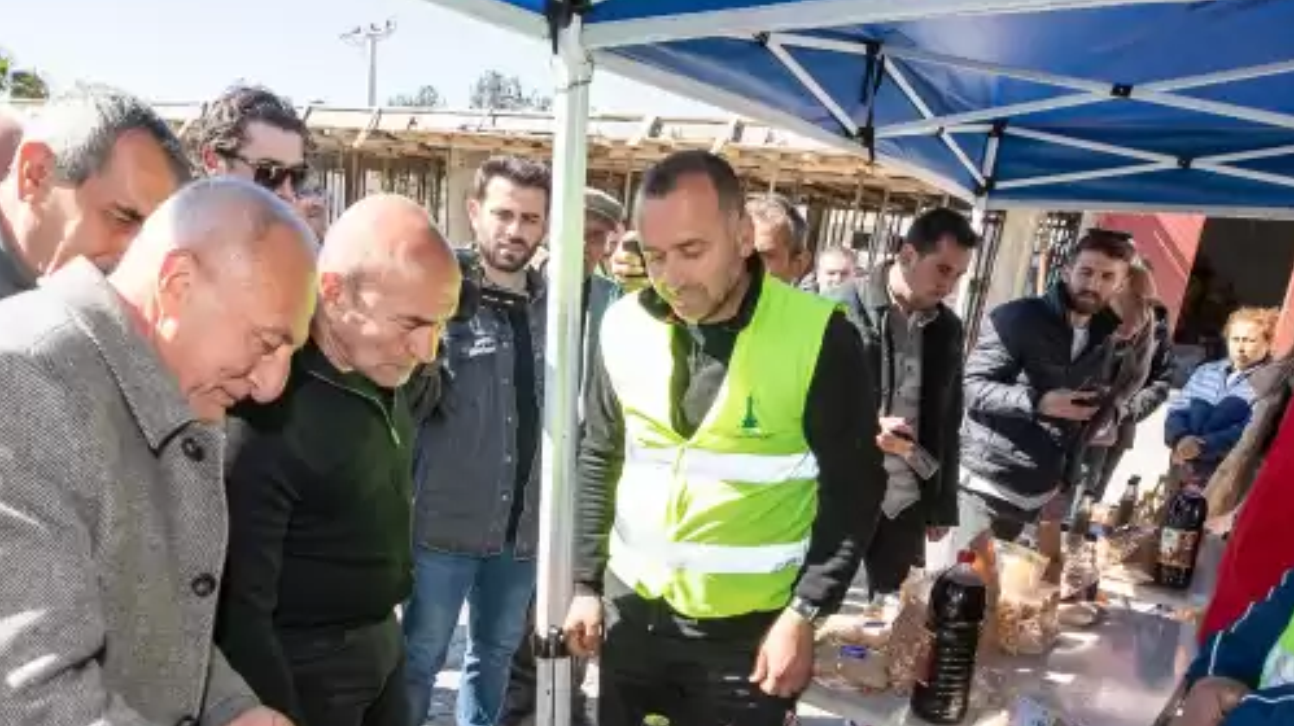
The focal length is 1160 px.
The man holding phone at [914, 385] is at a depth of 3.4 meters.
